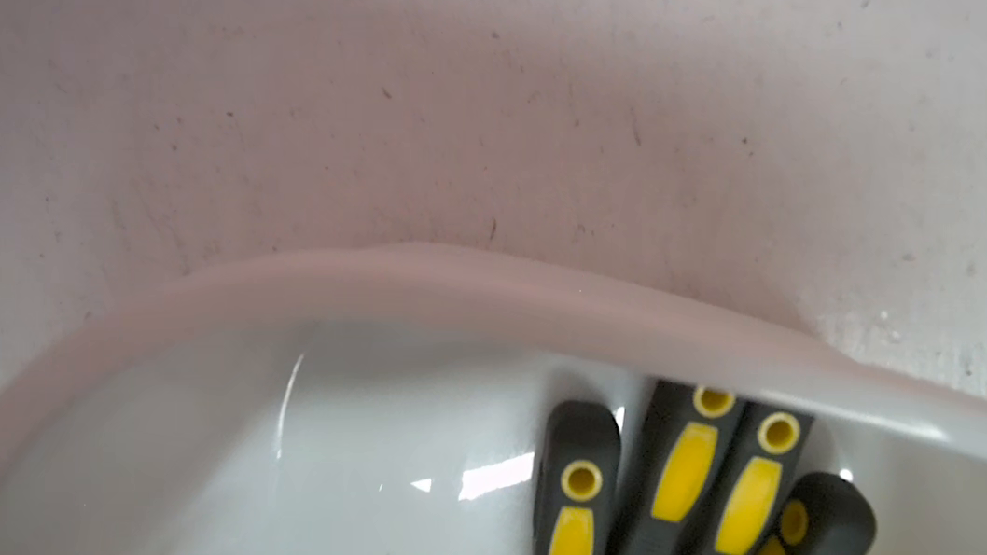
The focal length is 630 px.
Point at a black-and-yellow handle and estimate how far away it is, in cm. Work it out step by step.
Position in the image: (580, 455)
Edge pixels: (533, 544), (601, 552)
Size in the image = √((601 - 533)² + (552 - 544)²) = 68 px
Physical size ≈ 1.4 cm
Distance from the camera = focal length × physical size / size in the image = 630 × 1.4 / 68 = 13.0 cm
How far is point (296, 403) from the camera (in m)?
0.13
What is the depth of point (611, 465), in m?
0.12
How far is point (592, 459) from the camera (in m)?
0.12
